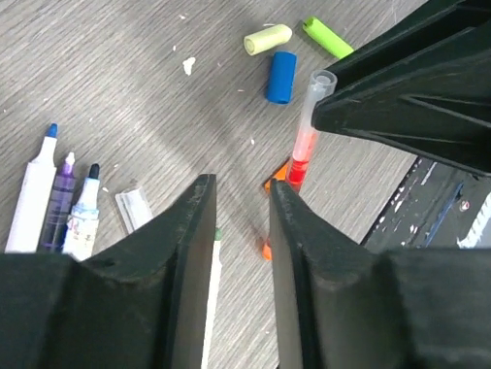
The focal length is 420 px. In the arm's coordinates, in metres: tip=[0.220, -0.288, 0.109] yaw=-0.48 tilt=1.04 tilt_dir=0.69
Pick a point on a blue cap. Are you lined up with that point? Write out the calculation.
Blue cap: at (281, 73)
Going straight down, the gripper lands at: (145, 177)
Offset right in the picture ≈ 0.081 m
Offset up in the picture ≈ 0.063 m
Picture right, in the arm's axes = (cos(yaw), sin(yaw)) = (cos(-0.48), sin(-0.48)) = (0.887, -0.462)
Picture up, in the arm's axes = (-sin(yaw), cos(yaw)) = (0.462, 0.887)
Move = offset right × picture right + offset up × picture up = 0.081 × (0.887, -0.462) + 0.063 × (0.462, 0.887) = (0.101, 0.018) m
New position = tip + move = (0.220, -0.288) + (0.101, 0.018) = (0.321, -0.270) m
Distance to move = √(0.101² + 0.018²) = 0.103 m
Lined up (within 0.02 m)? 0.103 ≥ 0.02, so no
